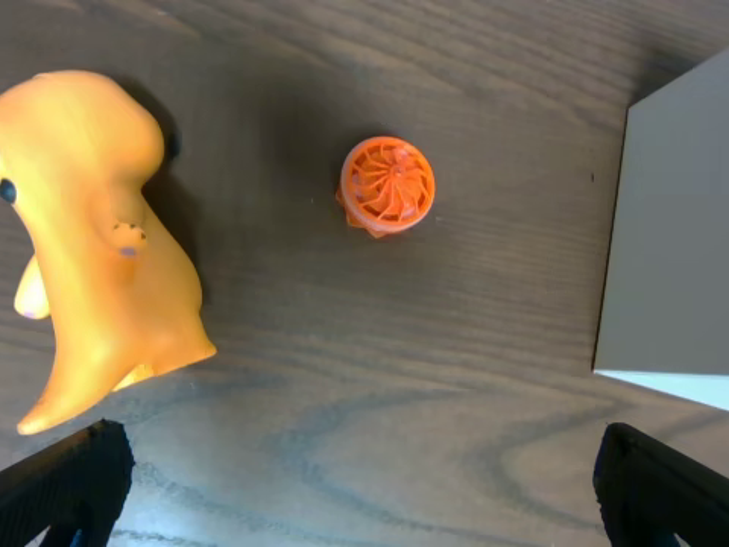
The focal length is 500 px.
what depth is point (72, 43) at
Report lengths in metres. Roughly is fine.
0.25 metres.

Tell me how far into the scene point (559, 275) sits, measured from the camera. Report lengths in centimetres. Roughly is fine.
31 centimetres.

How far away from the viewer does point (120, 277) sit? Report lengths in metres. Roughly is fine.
0.18 metres.

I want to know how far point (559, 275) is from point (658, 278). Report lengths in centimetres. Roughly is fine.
6 centimetres.

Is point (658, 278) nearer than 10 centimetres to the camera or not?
No.

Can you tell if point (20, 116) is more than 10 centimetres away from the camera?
Yes.

